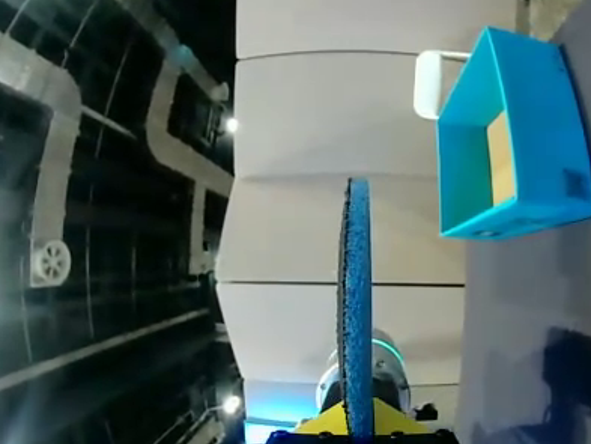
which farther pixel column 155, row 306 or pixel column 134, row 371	Pixel column 155, row 306.
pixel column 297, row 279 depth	1.69 metres.
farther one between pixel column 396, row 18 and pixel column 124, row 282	Pixel column 124, row 282.
